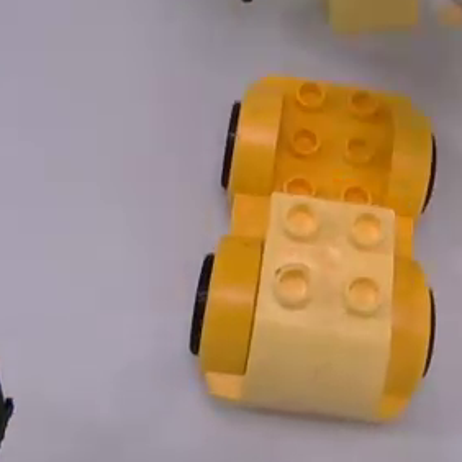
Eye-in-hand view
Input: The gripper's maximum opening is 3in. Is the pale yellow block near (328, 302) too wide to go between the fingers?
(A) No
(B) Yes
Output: (A)
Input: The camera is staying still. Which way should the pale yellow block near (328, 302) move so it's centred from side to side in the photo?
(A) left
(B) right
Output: (A)
